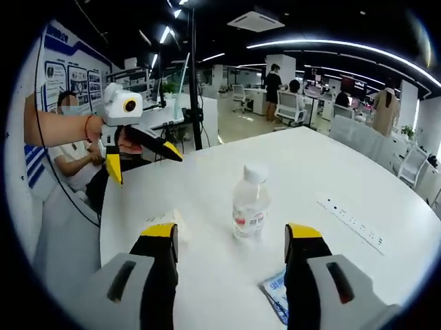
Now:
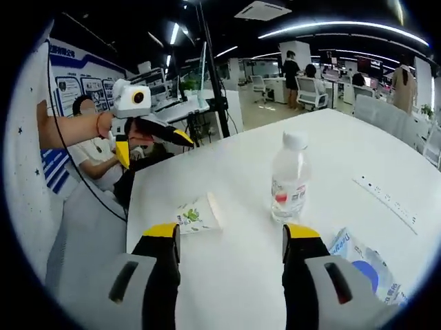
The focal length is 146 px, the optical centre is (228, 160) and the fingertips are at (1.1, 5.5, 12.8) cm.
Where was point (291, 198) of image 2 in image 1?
[249, 222]
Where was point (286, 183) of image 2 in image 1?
[246, 209]
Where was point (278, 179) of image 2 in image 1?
[238, 205]
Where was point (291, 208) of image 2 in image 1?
[251, 230]
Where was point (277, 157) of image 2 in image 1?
[238, 186]
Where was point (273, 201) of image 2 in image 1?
[233, 222]
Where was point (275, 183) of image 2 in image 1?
[235, 208]
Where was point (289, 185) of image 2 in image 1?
[248, 211]
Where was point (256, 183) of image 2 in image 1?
[222, 202]
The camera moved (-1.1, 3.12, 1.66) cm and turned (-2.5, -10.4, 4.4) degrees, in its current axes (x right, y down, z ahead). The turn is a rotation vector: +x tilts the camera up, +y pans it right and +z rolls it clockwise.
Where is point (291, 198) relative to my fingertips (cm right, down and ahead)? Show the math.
In image 1: (249, 222)
Lens distortion: too large to triangulate
Estimated depth ≈ 18.9 cm
Right of the camera ≈ 8.9 cm
Down from the camera ≈ 5.4 cm
From the fingertips = (right, down, depth) - fingertips = (8.9, 5.4, 18.9) - (1.1, 5.5, 12.8) = (7.8, -0.1, 6.1) cm
If I closed now, would that point be between the fingertips? no
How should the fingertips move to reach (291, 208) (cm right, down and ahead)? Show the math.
In image 1: (251, 230)
Lens distortion: too large to triangulate
Estimated depth ≈ 20.6 cm
Right of the camera ≈ 9.9 cm
Down from the camera ≈ 7.6 cm
From the fingertips = (right, down, depth) - fingertips = (9.9, 7.6, 20.6) - (1.1, 5.5, 12.8) = (8.8, 2.1, 7.8) cm
If I closed now, would that point be between the fingertips? no
